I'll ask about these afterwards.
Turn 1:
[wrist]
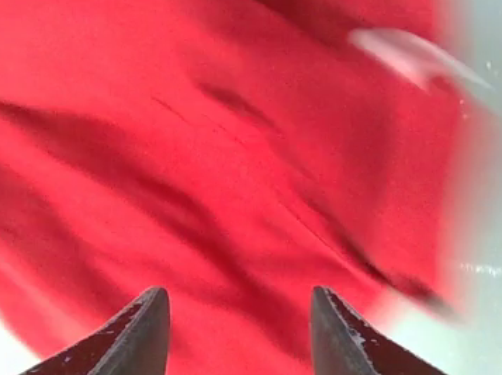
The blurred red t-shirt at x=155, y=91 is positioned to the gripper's left.
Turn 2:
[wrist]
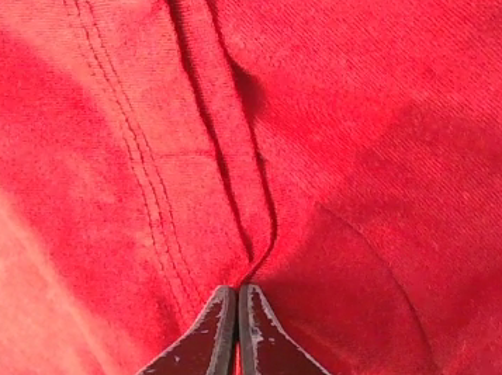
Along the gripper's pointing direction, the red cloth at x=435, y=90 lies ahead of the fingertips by 1.5 centimetres.
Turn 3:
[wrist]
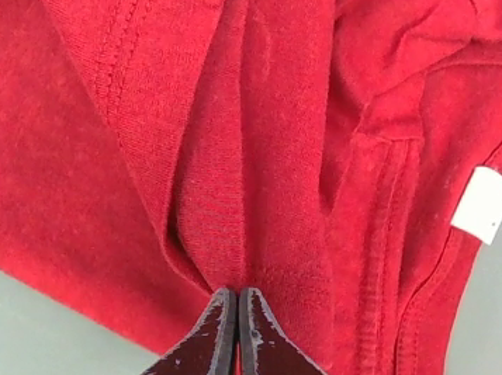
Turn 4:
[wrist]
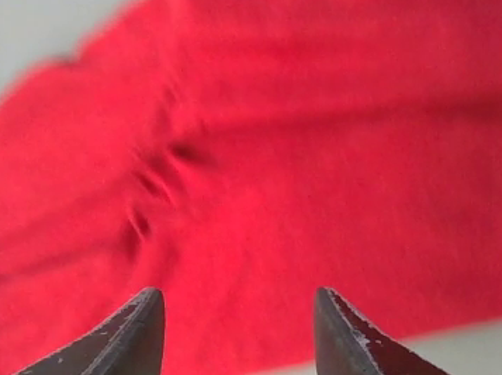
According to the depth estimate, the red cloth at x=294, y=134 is 27.7 centimetres from the camera.
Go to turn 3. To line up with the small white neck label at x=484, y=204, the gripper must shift right.
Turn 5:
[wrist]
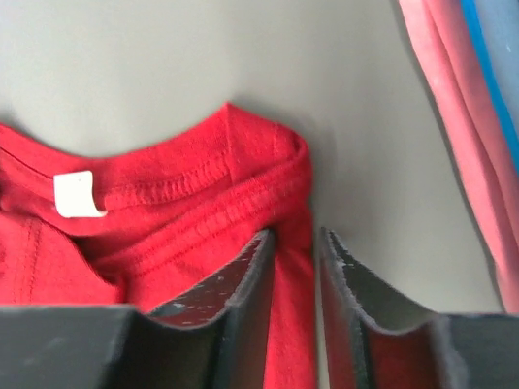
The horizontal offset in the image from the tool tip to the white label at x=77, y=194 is 9.9 centimetres to the left.
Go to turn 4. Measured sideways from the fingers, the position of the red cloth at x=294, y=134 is 2.6 centimetres to the right.
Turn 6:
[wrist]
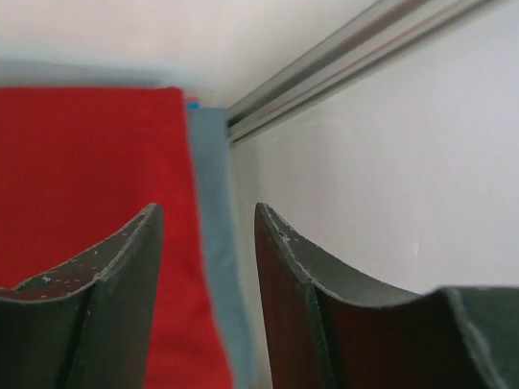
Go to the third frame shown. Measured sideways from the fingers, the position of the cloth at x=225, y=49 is 0.4 centimetres to the left.
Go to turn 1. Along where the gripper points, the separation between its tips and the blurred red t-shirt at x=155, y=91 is 9.6 centimetres.
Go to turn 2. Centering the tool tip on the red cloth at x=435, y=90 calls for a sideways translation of 4.2 centimetres to the right.
